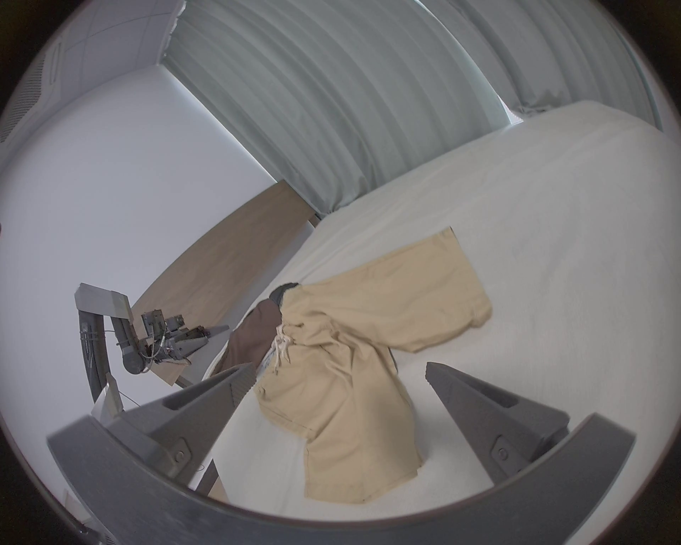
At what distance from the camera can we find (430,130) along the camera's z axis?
0.77 meters

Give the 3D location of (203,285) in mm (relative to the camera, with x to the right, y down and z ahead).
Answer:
(-725, 61, 843)

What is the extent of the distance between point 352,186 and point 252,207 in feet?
2.29

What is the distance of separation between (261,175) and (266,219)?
0.44m

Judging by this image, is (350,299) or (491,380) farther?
(350,299)

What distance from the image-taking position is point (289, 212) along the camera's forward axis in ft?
4.29

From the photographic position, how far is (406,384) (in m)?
0.20

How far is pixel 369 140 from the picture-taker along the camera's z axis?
0.94m

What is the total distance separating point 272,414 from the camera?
0.935ft

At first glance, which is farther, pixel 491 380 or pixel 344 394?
pixel 344 394

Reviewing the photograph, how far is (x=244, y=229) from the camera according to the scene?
1068 mm

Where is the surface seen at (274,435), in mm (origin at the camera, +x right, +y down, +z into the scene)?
(-116, 289, 251)

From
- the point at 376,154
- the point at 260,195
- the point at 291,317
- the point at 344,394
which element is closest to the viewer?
the point at 344,394

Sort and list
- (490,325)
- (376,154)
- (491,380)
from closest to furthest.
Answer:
(491,380) → (490,325) → (376,154)

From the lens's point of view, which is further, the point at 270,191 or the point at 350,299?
the point at 270,191

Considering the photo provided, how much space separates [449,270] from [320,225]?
1160 mm

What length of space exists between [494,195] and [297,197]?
1343 millimetres

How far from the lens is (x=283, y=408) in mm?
278

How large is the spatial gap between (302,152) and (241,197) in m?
0.54

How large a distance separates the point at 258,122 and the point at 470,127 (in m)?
1.36

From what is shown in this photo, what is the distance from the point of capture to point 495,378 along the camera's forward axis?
132 mm

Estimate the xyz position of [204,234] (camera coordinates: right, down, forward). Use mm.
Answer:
(-778, -225, 905)

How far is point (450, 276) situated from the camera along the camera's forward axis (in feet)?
0.85
